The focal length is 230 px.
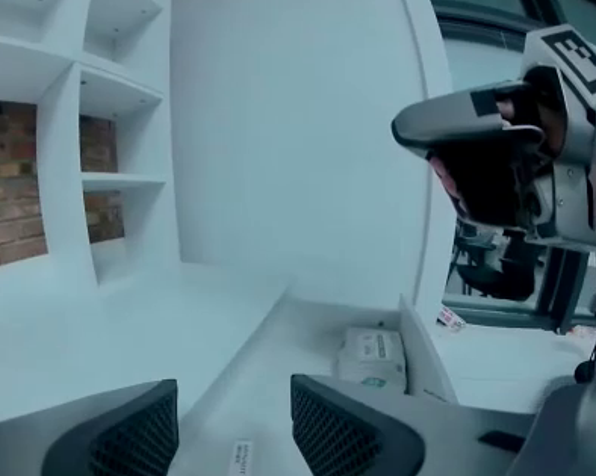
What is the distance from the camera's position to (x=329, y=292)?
0.893 metres

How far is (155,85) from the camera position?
0.498 m

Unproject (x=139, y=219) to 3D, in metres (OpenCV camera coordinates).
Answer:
(-0.484, -0.072, 0.600)

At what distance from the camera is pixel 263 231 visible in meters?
0.910

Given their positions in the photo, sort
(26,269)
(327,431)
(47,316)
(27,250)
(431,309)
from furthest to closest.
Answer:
(431,309) → (27,250) → (26,269) → (47,316) → (327,431)

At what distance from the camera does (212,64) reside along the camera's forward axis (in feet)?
2.756

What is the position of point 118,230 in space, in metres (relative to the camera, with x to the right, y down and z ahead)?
(-0.643, -0.048, 0.667)

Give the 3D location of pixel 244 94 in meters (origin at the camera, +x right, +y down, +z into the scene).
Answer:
(-0.183, -0.582, 0.841)

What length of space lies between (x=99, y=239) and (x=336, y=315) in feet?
2.563

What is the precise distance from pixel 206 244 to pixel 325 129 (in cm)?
67.5

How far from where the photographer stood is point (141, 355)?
0.677 ft

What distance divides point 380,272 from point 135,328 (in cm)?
79.4

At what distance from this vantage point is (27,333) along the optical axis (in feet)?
0.548

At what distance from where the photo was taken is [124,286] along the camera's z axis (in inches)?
15.74

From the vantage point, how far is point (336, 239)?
0.860 metres

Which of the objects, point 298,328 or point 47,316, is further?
point 298,328

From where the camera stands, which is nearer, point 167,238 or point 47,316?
point 47,316

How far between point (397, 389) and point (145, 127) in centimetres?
85.2

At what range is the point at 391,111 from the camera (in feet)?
2.517

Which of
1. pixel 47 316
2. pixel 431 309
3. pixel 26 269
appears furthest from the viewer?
pixel 431 309

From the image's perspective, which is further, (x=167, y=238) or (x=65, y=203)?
(x=167, y=238)

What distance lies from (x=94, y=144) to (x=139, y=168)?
22.0 centimetres

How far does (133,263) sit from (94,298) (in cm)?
27.2
